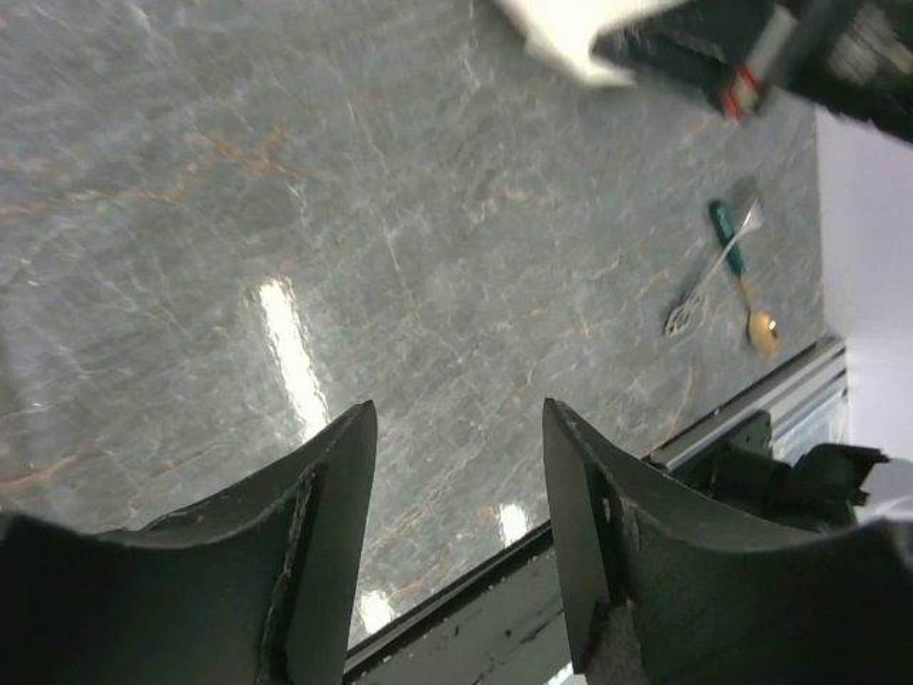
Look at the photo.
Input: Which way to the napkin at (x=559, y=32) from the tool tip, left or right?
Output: Right!
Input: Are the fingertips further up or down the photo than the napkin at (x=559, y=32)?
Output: The fingertips are further down in the photo.
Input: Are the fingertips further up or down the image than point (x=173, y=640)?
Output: In the image, the fingertips appear further up.
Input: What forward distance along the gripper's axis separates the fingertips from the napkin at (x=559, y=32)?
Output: Still 12.3 inches.
